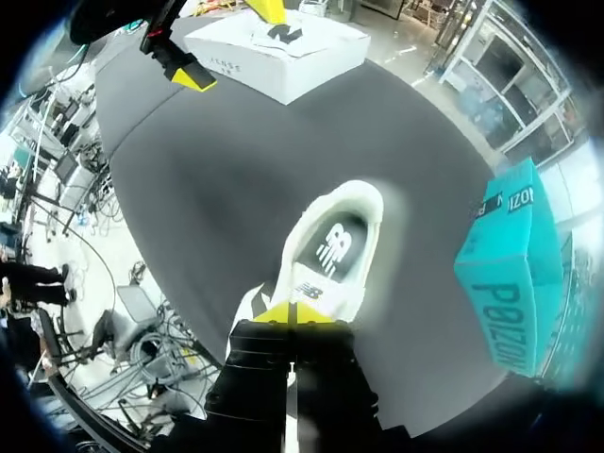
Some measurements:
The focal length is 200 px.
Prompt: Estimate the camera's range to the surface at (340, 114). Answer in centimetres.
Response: 31.8

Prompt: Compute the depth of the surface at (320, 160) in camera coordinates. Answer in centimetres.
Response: 29.5

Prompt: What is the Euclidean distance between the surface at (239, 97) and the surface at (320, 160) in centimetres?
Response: 21.9

